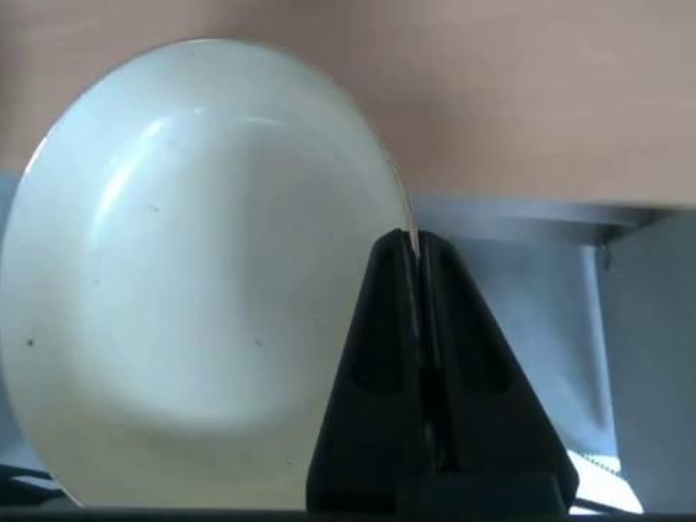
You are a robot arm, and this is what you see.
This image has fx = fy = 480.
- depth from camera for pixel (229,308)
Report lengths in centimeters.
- Roughly 18.5 cm.
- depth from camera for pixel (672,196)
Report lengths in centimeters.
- Roughly 23.3 cm.
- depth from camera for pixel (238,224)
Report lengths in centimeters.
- Roughly 18.5 cm.
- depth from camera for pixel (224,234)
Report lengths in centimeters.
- Roughly 18.6 cm.
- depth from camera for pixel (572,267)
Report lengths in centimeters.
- Roughly 91.2 cm.
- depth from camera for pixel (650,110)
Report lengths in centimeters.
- Roughly 24.2 cm.
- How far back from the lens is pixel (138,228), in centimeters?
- Roughly 19.1 cm.
